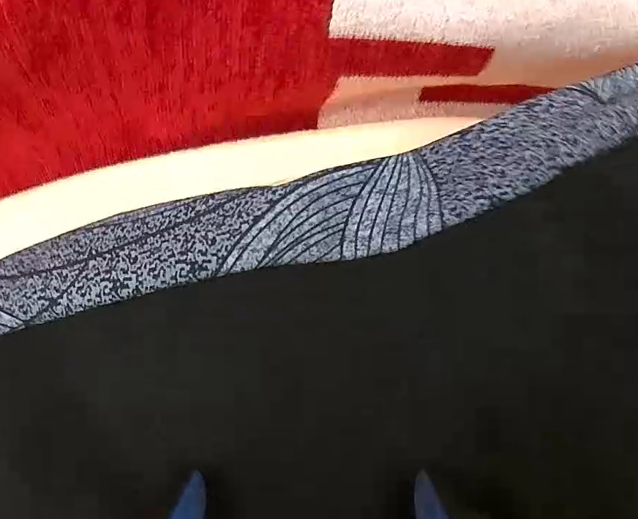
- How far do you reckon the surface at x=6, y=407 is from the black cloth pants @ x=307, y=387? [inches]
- Looks like 4.9 inches.
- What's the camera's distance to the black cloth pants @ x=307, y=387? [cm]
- Looks like 14.1 centimeters.
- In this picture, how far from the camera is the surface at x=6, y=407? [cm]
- The depth is 14.5 centimeters.
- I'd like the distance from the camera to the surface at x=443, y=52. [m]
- It's about 0.148 meters away.
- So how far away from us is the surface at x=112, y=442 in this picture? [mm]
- Close to 135 millimeters.
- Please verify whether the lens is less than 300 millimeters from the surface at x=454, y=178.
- yes
